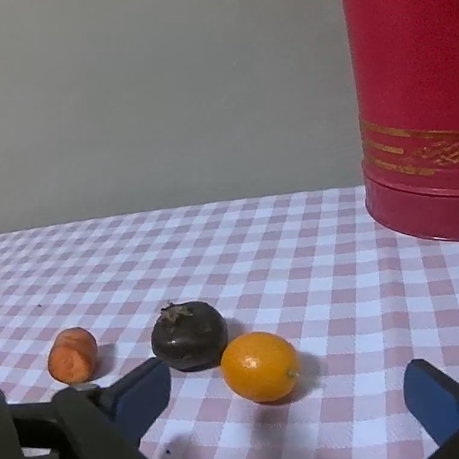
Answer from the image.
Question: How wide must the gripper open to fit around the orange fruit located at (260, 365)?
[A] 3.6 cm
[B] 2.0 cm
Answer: A

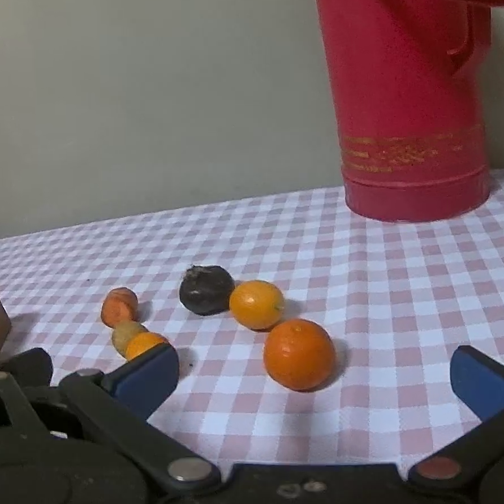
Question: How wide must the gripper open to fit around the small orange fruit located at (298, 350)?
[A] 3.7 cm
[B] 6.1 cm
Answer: A

